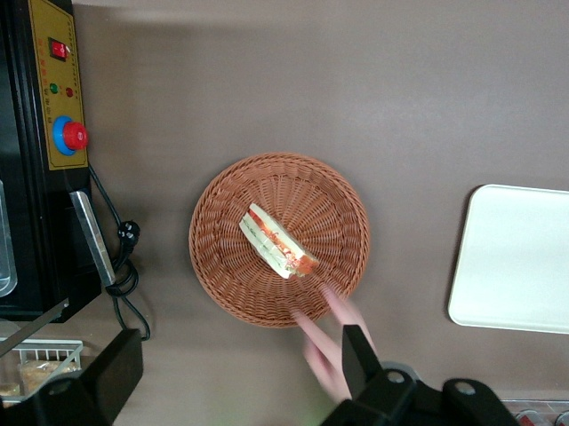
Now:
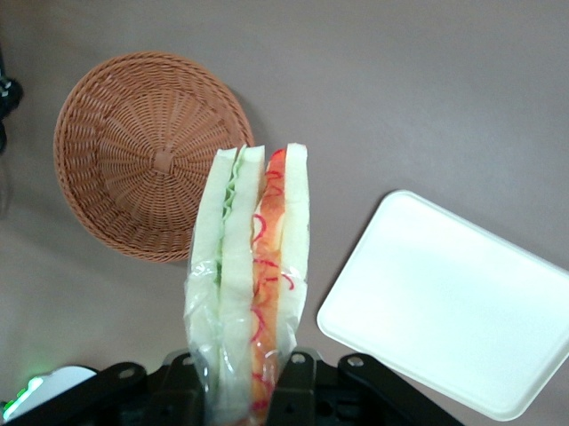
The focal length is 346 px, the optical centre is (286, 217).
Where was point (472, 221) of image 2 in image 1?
[549, 187]
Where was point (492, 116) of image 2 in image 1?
[535, 98]
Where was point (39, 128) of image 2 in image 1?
[161, 251]
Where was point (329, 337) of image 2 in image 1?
[463, 326]
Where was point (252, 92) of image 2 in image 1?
[332, 154]
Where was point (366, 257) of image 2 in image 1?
[472, 250]
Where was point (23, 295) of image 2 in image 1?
[190, 394]
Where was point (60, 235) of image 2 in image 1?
[206, 333]
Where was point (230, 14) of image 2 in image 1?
[292, 100]
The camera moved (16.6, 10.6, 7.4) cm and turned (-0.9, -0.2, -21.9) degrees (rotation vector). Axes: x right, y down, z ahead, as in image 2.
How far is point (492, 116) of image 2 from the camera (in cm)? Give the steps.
Same point in image 1: (535, 98)
Lens distortion: small
Corrected for the turn = (535, 98) rotated by (0.9, 0.2, 21.9) degrees = (565, 194)
Parallax in y = 194 − 116 = 78 px
Pixels from centre = 194 − 217 = -23 px
Depth = (focal length × move down − pixels from centre × move ahead) ÷ parallax = (346 × 10.6 − (-23) × 7.4) ÷ 78 = (3667.6 − (-170.2)) ÷ 78 = 3837.8 ÷ 78 = 49.2 cm
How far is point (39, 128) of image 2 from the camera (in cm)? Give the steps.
Same point in image 1: (161, 251)
Lens distortion: small
Corrected for the turn = (161, 251) rotated by (0.9, 0.2, 21.9) degrees = (160, 197)
Parallax in x = 160 − 39 = 121 px
Pixels from centre = 160 − 286 = -126 px
Depth = (focal length × move right − pixels from centre × move ahead) ÷ parallax = (346 × 16.6 − (-126) × 7.4) ÷ 121 = (5743.6 − (-932.4)) ÷ 121 = 6676 ÷ 121 = 55.2 cm
